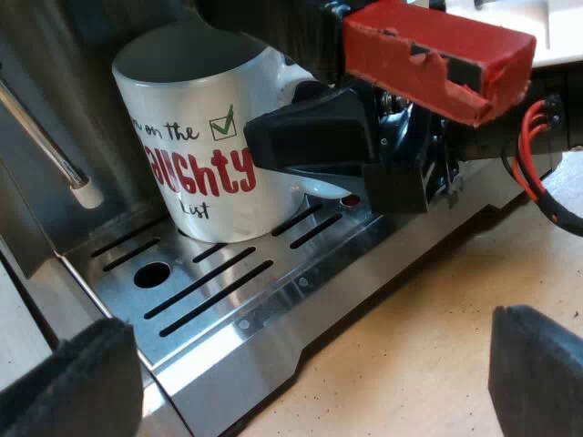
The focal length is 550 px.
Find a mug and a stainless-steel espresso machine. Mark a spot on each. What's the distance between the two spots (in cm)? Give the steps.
Mug: at (193, 81), depth ~ 23.6 cm
Stainless-steel espresso machine: at (96, 252), depth ~ 31.0 cm
Difference across the image ~ 10.2 cm
Depth difference = 31.0 - 23.6 = 7.4 cm
Distance = sqrt(difference across the image**2 + depth difference**2) = sqrt(10.2**2 + 7.4**2) = 12.6 cm
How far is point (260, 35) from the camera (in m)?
0.178
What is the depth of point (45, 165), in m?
0.290
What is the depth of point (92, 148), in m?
0.299
